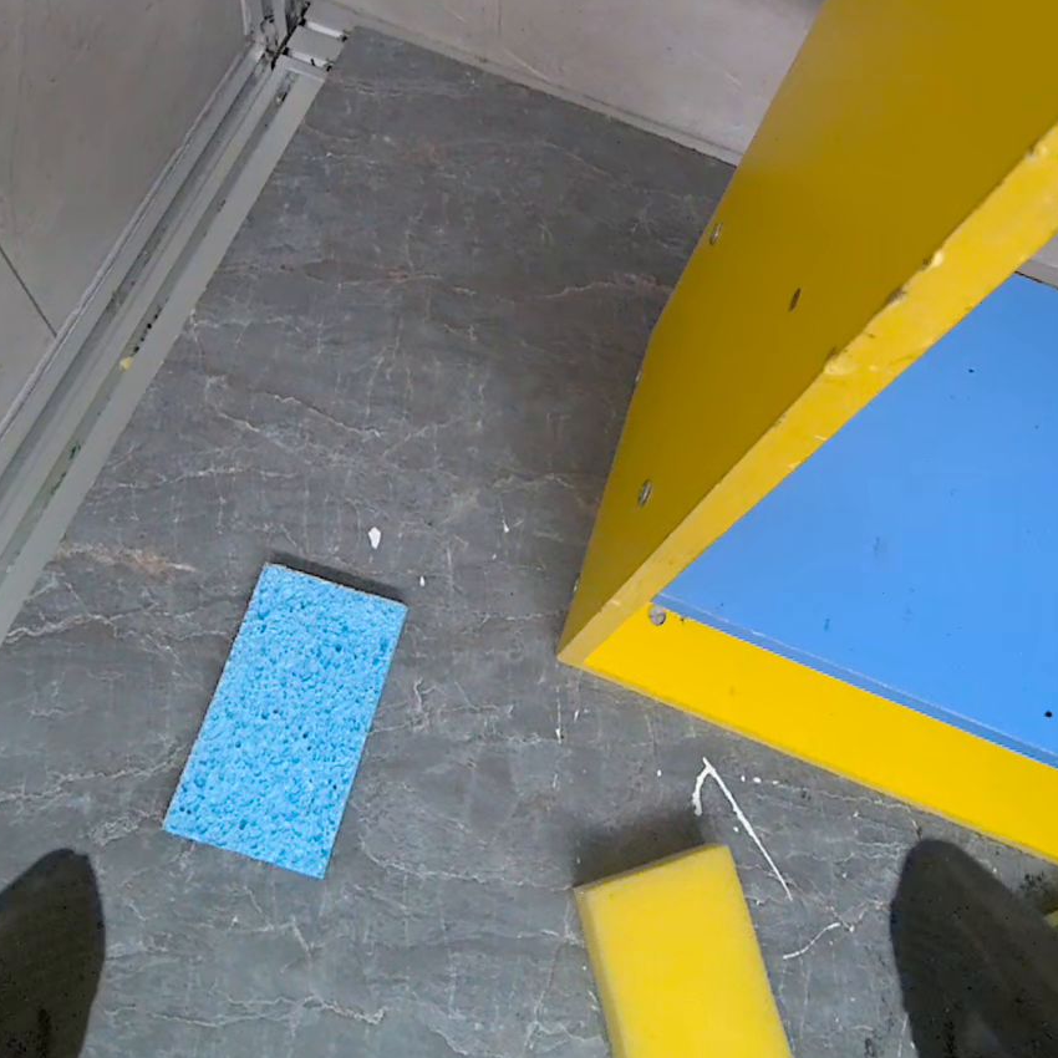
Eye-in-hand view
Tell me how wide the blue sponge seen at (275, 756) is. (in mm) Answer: It's about 74 millimeters across.
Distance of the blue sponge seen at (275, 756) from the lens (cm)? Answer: I'd estimate 38.8 centimeters.
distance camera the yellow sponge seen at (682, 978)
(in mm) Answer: That's 358 millimeters.
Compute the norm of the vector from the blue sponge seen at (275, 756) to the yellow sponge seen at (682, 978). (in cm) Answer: Around 20.1 centimeters, point to point.
